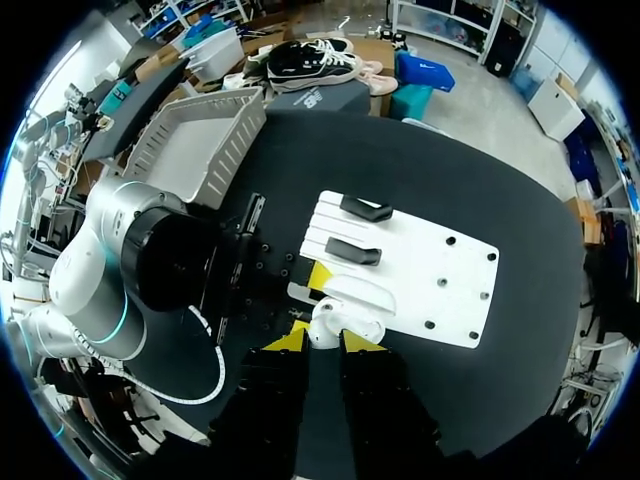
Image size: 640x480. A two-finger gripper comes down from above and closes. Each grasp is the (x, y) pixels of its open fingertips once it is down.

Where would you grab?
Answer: [[347, 270], [356, 239]]

